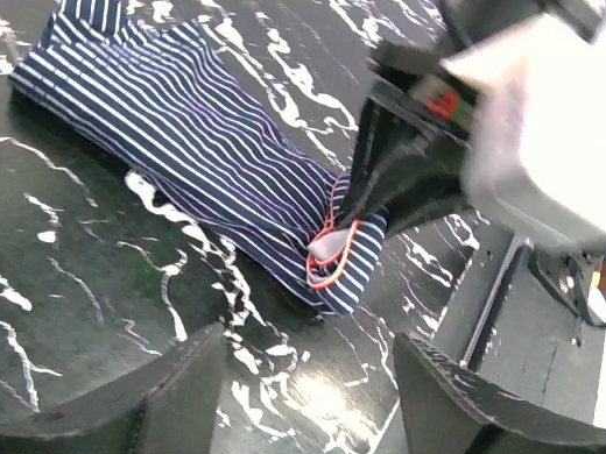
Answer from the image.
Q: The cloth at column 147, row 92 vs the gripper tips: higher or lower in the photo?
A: higher
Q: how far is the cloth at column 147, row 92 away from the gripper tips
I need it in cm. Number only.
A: 19
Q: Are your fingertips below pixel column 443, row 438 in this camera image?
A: no
